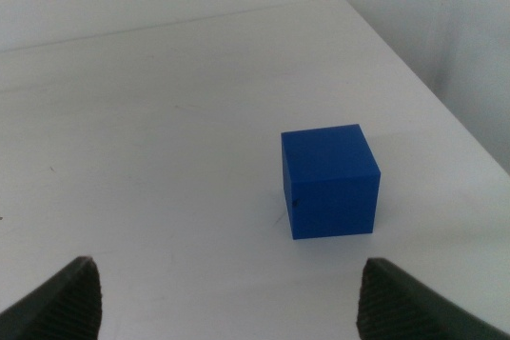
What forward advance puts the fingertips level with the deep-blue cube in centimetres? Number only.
13.2

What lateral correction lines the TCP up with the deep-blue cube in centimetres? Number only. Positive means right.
+6.4

